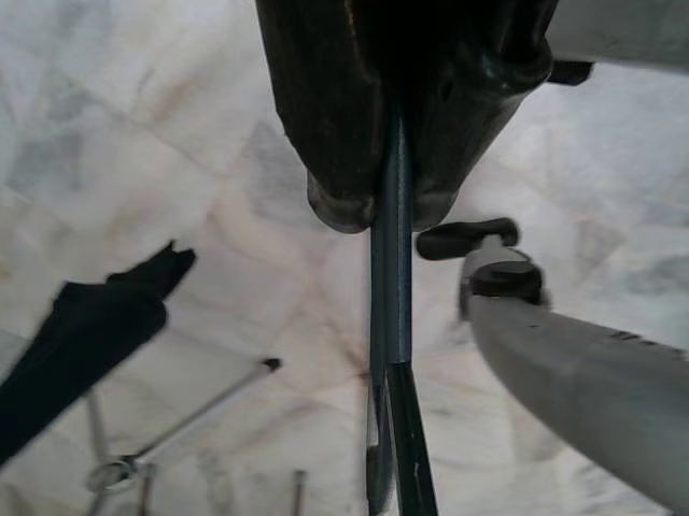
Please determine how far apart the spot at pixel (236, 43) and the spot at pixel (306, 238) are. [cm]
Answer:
About 35.1 cm apart.
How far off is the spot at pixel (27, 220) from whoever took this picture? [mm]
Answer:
Looks like 858 mm.
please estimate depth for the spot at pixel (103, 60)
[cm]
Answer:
Maybe 71.3 cm.
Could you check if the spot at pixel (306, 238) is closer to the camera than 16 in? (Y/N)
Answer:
N
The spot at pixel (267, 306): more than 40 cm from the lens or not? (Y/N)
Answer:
Y
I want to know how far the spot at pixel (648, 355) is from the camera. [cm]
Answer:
About 28.2 cm from the camera.
